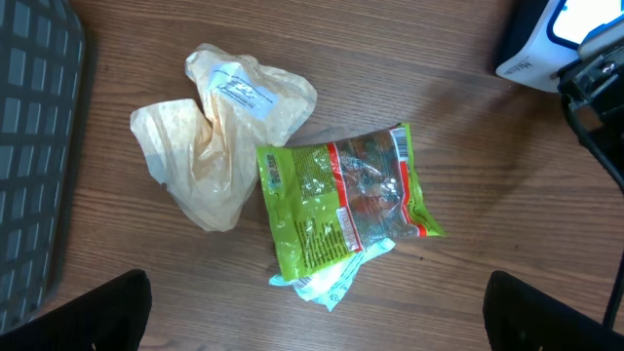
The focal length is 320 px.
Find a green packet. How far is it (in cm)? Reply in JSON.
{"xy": [341, 186], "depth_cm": 34.2}
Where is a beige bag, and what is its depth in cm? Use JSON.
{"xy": [258, 98], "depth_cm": 31.5}
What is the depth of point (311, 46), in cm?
36.4
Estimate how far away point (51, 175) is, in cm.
31.3
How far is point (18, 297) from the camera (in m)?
0.29
